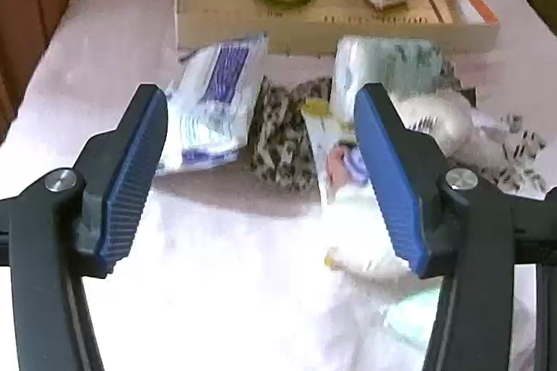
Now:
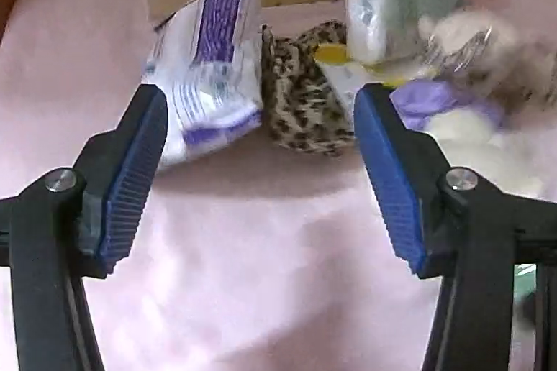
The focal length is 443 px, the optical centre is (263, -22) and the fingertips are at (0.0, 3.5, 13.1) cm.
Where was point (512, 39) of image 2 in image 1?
[456, 128]
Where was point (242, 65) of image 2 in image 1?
[238, 108]
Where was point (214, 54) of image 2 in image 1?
[218, 95]
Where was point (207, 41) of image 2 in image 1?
[216, 83]
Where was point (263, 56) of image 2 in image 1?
[257, 102]
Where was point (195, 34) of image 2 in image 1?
[208, 76]
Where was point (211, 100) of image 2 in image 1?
[207, 132]
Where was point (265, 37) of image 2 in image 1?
[263, 87]
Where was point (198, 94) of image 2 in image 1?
[198, 125]
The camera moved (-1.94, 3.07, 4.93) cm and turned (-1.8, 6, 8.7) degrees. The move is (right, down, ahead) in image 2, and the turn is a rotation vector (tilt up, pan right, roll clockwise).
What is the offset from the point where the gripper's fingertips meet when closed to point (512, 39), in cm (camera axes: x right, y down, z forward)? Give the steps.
In image 1: (456, 128)
Lens distortion: large, but it has little effect on this depth
Corrected for the turn = (456, 128) rotated by (1.8, -6, -8.7) degrees = (420, 81)
Disparity in x = 420 − 512 = -92 px
Pixels from centre = 420 − 263 = 157 px
Depth = (focal length × move right − pixels from centre × move ahead) / disparity = (443 × (-1.94) − 157 × 4.93) / (-92) = (-859.42 − 774.01) / (-92) = -1633.43 / (-92) = 17.8 cm
Right of the camera ≈ 11.4 cm
Down from the camera ≈ 2.8 cm
From the fingertips = (right, down, depth) − fingertips = (11.4, 2.8, 17.8) − (0.0, 3.5, 13.1) = (11.4, -0.7, 4.7) cm
Between the fingers? no
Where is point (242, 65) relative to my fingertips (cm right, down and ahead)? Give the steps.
In image 1: (238, 108)
Lens distortion: too large to triangulate
Depth ≈ 19.1 cm
Right of the camera = (x − centre x) × depth / focal length = (242 − 263) × 19.1 / 443 = -0.9 cm
Down from the camera = (y − centre y) × depth / focal length = (65 − (-22)) × 19.1 / 443 = 3.8 cm
From the fingertips = (right, down, depth) − fingertips = (-0.9, 3.8, 19.1) − (0.0, 3.5, 13.1) = (-0.9, 0.3, 6.0) cm
Between the fingers? no
